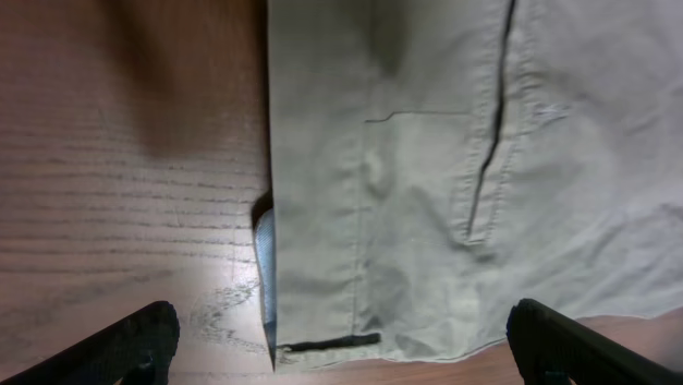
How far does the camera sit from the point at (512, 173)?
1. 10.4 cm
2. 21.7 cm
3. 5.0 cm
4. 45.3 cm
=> 2. 21.7 cm
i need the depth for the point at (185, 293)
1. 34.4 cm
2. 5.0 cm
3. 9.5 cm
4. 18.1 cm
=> 4. 18.1 cm
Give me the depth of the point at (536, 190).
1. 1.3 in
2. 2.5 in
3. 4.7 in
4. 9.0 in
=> 4. 9.0 in
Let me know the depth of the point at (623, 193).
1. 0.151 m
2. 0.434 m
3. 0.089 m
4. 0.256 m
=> 4. 0.256 m
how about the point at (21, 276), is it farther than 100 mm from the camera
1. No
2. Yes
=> 2. Yes
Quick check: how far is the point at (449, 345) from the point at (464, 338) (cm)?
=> 1.3 cm.
